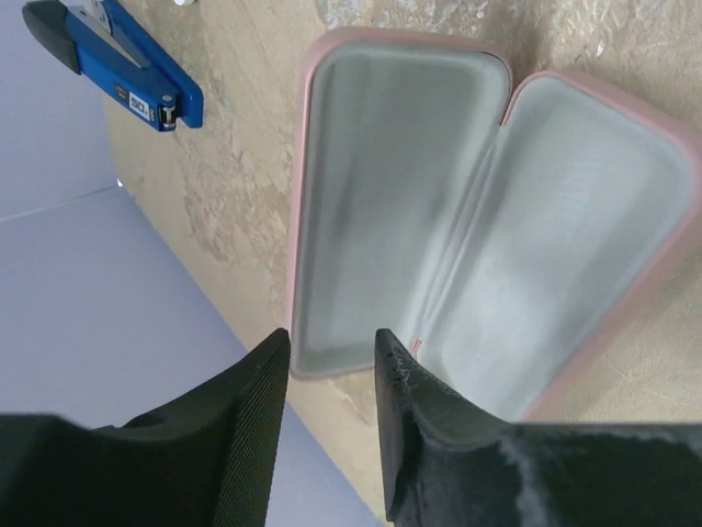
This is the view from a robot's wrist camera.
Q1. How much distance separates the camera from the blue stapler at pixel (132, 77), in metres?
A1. 0.289 meters from the camera.

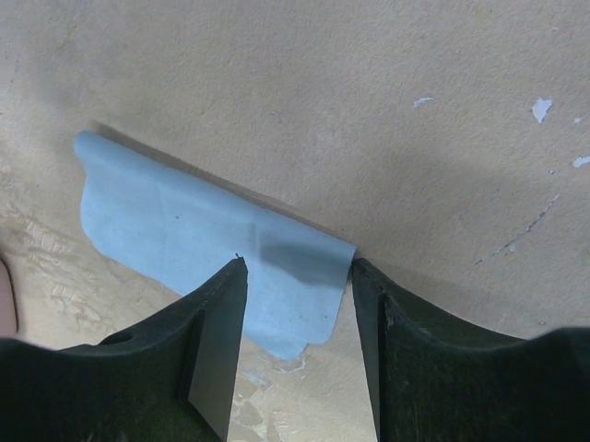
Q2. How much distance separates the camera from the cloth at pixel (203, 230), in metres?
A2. 0.172 meters from the camera.

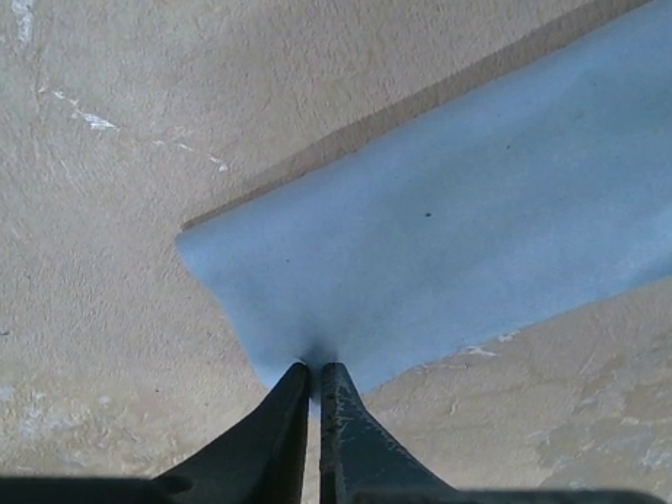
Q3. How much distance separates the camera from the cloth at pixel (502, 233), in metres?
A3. 0.140 meters from the camera.

